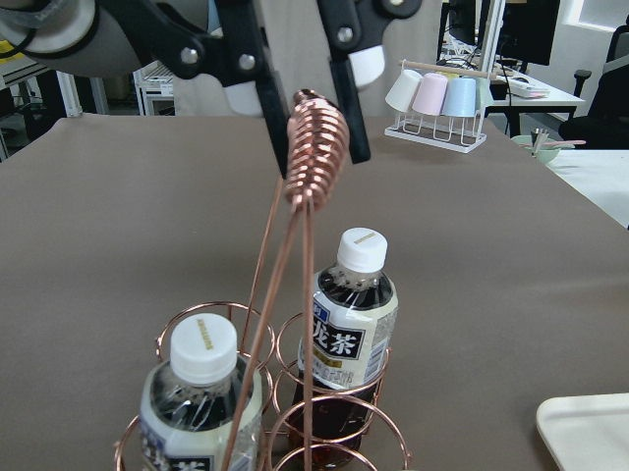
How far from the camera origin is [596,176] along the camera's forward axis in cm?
123.9

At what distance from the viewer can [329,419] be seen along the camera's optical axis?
33.4cm

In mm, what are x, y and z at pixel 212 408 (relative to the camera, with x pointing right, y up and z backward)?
(-47, -80, -209)

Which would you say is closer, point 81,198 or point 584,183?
point 81,198

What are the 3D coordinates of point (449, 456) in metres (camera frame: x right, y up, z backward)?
(0.118, -0.197, -0.401)

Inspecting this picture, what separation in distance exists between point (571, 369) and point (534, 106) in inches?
70.36

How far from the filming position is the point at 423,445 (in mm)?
409

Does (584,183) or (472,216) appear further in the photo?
(584,183)

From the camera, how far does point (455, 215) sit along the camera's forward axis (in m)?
0.803

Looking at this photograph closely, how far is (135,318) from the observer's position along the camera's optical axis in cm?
55.2

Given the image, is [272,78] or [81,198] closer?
[272,78]

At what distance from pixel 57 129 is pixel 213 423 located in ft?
4.022

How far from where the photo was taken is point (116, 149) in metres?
1.060

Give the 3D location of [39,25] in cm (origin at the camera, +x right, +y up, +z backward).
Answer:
(-19.5, 14.8, -32.0)

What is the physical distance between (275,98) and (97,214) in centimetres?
69.4

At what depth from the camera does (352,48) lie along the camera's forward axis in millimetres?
184

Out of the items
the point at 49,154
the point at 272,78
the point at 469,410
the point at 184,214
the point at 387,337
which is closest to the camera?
the point at 272,78

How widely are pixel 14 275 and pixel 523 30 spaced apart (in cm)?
208.5

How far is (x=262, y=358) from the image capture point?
1.622 ft

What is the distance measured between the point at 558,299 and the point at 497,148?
0.609m

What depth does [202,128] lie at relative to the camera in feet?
3.989

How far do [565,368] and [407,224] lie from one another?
34.3cm

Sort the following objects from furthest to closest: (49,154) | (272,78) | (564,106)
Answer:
1. (564,106)
2. (49,154)
3. (272,78)
